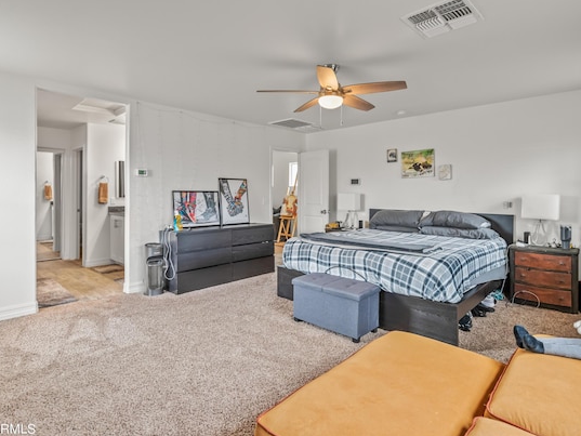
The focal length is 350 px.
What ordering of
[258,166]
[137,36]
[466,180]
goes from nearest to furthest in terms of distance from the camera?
1. [137,36]
2. [466,180]
3. [258,166]

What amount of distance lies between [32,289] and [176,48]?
2.94 m

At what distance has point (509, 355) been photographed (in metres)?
2.61

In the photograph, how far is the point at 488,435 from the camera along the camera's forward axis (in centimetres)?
106

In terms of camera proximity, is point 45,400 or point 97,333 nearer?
point 45,400

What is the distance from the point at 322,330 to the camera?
3143mm

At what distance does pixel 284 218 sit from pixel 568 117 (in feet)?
18.2

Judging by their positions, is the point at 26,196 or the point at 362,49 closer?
the point at 362,49

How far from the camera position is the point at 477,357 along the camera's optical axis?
171 cm

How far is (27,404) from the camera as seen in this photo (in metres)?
2.12

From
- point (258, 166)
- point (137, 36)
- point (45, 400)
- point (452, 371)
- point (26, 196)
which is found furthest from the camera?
point (258, 166)

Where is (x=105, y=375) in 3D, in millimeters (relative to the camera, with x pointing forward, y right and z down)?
(2431, -1267, 1086)

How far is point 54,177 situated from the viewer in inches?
289

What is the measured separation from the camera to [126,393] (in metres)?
2.21

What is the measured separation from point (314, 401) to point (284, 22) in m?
2.41

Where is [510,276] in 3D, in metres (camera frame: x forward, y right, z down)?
(3.97, 2.59, 0.69)

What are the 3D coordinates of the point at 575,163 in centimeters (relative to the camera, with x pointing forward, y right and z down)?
(396, 337, -64)

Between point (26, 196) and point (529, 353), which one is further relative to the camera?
point (26, 196)

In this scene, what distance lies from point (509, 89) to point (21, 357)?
17.7 ft

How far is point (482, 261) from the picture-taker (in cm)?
347

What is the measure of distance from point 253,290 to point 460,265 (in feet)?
8.39

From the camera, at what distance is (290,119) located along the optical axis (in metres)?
5.63

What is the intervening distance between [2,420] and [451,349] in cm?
248
